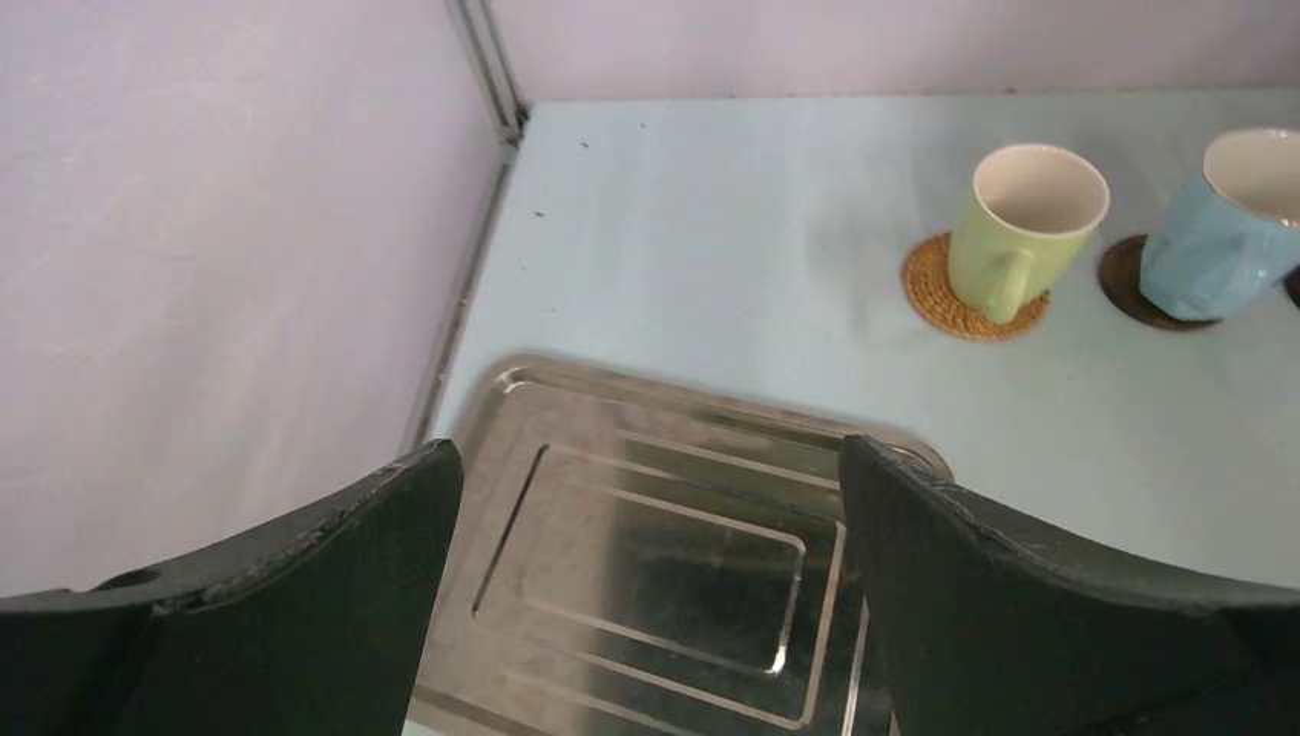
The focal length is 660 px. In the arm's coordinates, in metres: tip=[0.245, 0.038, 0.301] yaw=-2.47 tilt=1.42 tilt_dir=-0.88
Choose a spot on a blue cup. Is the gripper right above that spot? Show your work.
Blue cup: at (1221, 252)
Going straight down, the gripper lands at: (717, 650)
Gap right in the image: about 0.330 m
Gap up in the image: about 0.211 m
Image right, in the arm's axes = (cos(yaw), sin(yaw)) = (cos(-2.47), sin(-2.47)) = (-0.783, -0.622)
Image up, in the arm's axes = (-sin(yaw), cos(yaw)) = (0.622, -0.783)
Move = gap right * image right + gap up * image up = 0.330 * (-0.783, -0.622) + 0.211 * (0.622, -0.783) = (-0.127, -0.370) m
New position = tip + move = (0.245, 0.038) + (-0.127, -0.370) = (0.118, -0.332) m
Distance to move = sqrt((-0.127)^2 + (-0.370)^2) = 0.391 m
Lined up (within 0.02 m)? 0.391 >= 0.02, so no
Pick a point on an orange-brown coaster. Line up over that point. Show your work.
Orange-brown coaster: at (932, 298)
Going straight down, the gripper lands at: (717, 650)
Gap right in the image: about 0.181 m
Gap up in the image: about 0.250 m
Image right, in the arm's axes = (cos(yaw), sin(yaw)) = (cos(-2.47), sin(-2.47)) = (-0.783, -0.622)
Image up, in the arm's axes = (-sin(yaw), cos(yaw)) = (0.622, -0.783)
Move = gap right * image right + gap up * image up = 0.181 * (-0.783, -0.622) + 0.250 * (0.622, -0.783) = (0.014, -0.308) m
New position = tip + move = (0.245, 0.038) + (0.014, -0.308) = (0.259, -0.270) m
Distance to move = sqrt(0.014^2 + (-0.308)^2) = 0.308 m
Lined up already (within 0.02 m)? 0.308 >= 0.02, so no
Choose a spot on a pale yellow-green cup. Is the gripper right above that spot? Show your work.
Pale yellow-green cup: at (1040, 192)
Going straight down, the gripper lands at: (717, 650)
Gap right in the image: about 0.239 m
Gap up in the image: about 0.271 m
Image right, in the arm's axes = (cos(yaw), sin(yaw)) = (cos(-2.47), sin(-2.47)) = (-0.783, -0.622)
Image up, in the arm's axes = (-sin(yaw), cos(yaw)) = (0.622, -0.783)
Move = gap right * image right + gap up * image up = 0.239 * (-0.783, -0.622) + 0.271 * (0.622, -0.783) = (-0.019, -0.361) m
New position = tip + move = (0.245, 0.038) + (-0.019, -0.361) = (0.226, -0.323) m
Distance to move = sqrt((-0.019)^2 + (-0.361)^2) = 0.361 m
Lined up (within 0.02 m)? 0.361 >= 0.02, so no
